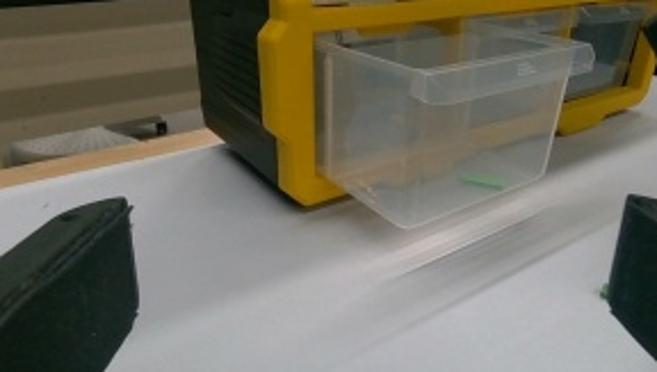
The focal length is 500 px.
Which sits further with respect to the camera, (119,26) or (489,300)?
(119,26)

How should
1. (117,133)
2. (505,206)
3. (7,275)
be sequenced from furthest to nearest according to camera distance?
1. (117,133)
2. (505,206)
3. (7,275)

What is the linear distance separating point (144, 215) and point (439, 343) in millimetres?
193

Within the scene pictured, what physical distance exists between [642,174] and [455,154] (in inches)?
7.91

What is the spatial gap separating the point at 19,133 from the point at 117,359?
3.924 ft

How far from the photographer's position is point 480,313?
22.7 cm

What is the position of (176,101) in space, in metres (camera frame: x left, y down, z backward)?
(0.419, -0.233, -1.355)

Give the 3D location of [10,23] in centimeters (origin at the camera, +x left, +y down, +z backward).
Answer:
(71.3, -36.3, -108.4)

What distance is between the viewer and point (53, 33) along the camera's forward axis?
113.6 cm

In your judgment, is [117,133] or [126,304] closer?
[126,304]

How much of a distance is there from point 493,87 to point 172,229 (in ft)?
0.63

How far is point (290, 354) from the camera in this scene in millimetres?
204

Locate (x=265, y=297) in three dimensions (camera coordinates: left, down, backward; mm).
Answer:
(30, 54, -237)

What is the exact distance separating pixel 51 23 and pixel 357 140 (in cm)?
114.6

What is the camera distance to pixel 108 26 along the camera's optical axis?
119.3 centimetres

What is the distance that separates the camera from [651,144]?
0.41m

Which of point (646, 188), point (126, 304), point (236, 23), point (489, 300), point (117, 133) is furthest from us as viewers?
point (117, 133)

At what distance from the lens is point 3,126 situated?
3.774 feet

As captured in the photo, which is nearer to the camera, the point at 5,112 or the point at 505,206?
the point at 505,206

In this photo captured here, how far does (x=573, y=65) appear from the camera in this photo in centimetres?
25.0

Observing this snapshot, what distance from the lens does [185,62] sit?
1328 mm

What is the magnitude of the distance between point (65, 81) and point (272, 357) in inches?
47.53

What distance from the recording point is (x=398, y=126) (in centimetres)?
22.9
